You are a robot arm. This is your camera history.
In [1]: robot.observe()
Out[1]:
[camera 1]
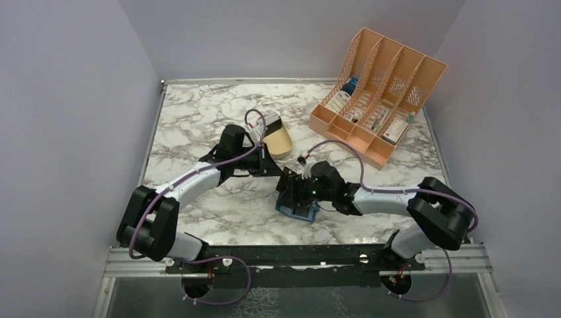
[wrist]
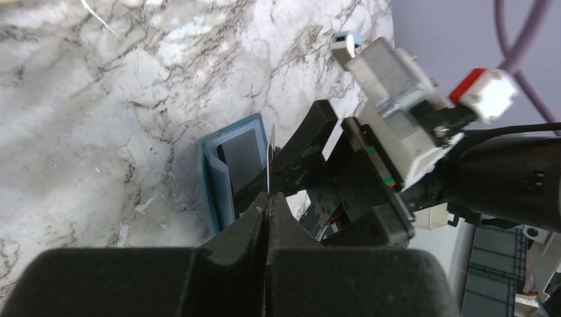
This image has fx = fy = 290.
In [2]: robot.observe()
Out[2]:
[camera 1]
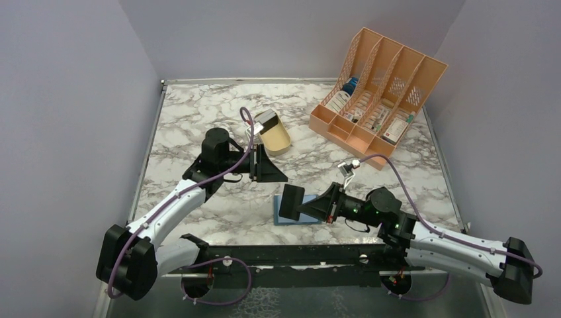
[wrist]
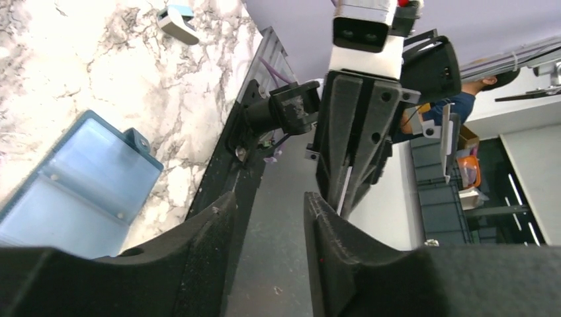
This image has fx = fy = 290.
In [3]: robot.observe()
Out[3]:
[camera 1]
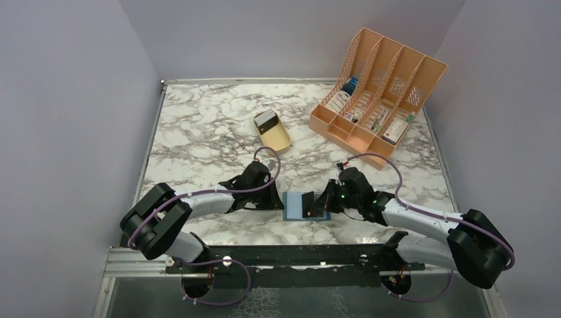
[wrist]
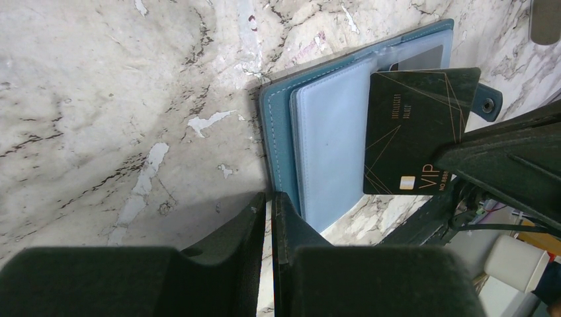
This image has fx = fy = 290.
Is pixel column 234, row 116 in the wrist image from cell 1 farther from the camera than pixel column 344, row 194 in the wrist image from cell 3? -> yes
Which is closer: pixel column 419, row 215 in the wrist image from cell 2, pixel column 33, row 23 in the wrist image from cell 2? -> pixel column 33, row 23 in the wrist image from cell 2
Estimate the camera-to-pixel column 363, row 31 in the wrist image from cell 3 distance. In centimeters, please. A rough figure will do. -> 15 cm
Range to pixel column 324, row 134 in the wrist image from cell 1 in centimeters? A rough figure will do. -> 20 cm
